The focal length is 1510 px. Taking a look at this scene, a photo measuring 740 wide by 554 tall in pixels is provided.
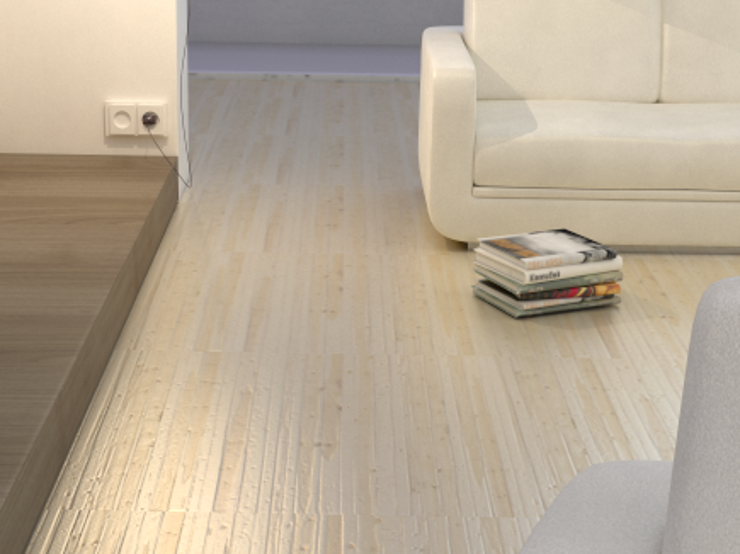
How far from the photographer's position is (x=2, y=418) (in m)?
2.81

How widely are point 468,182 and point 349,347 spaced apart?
98 cm

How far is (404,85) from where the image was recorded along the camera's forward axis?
7.52 metres

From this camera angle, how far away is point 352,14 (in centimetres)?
861

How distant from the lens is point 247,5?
858cm

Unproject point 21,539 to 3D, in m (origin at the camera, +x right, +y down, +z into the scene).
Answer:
(-0.61, 0.46, 2.61)

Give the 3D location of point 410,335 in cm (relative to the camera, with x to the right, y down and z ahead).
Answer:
(10, 15, 383)

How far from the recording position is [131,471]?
299cm

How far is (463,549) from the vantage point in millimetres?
2705

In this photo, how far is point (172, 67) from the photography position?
16.3 ft

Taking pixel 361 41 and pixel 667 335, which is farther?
pixel 361 41

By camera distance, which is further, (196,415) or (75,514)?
(196,415)

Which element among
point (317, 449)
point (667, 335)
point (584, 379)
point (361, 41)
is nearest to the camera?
point (317, 449)

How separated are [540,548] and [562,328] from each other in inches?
97.9

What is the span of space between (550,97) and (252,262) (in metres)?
1.23

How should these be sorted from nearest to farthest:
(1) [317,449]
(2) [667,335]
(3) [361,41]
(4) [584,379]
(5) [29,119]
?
(1) [317,449]
(4) [584,379]
(2) [667,335]
(5) [29,119]
(3) [361,41]

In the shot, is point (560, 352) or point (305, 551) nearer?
point (305, 551)

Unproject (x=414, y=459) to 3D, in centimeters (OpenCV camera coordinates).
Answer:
(9, 37, 308)

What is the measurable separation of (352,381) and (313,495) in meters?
0.63

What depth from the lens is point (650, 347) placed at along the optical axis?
3.79 meters

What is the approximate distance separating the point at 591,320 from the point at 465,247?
2.47ft

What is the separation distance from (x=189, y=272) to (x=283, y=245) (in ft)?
1.32

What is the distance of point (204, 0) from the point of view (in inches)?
337
